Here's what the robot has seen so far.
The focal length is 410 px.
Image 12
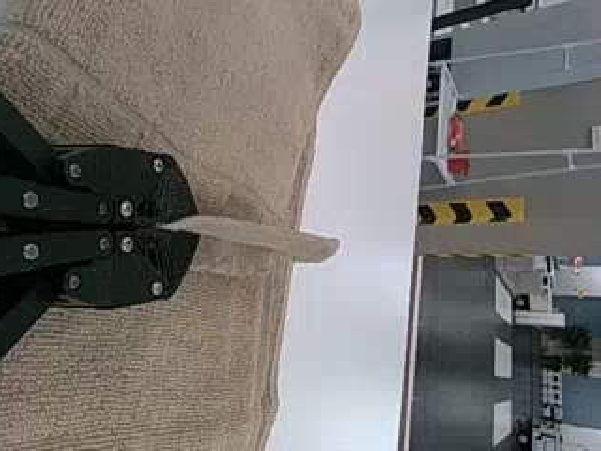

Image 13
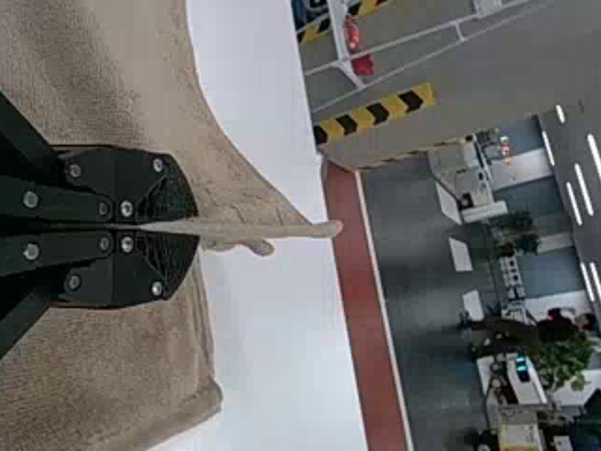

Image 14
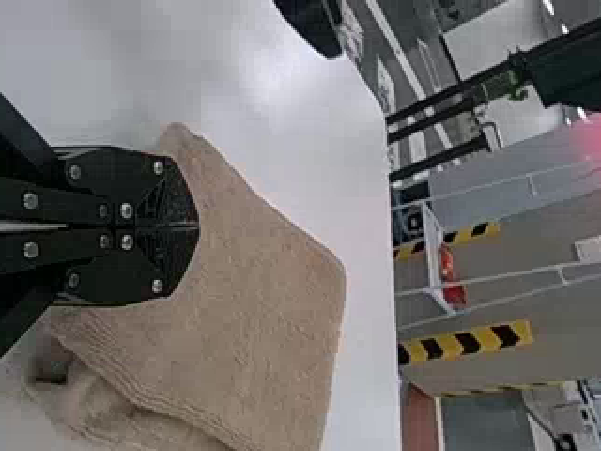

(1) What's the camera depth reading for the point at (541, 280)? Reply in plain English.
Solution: 189.5 cm or so.
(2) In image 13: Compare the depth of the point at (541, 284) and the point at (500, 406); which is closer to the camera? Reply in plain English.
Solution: The point at (500, 406) sits closer.
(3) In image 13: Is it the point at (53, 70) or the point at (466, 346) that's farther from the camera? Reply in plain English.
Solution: The point at (466, 346), I'd say.
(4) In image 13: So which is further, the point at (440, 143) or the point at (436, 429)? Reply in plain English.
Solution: The point at (436, 429) is the more distant one.
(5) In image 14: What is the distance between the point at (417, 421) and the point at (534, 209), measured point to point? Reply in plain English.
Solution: They're about 147.0 cm apart.
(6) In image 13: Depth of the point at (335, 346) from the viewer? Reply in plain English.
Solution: The depth is 47.9 cm.
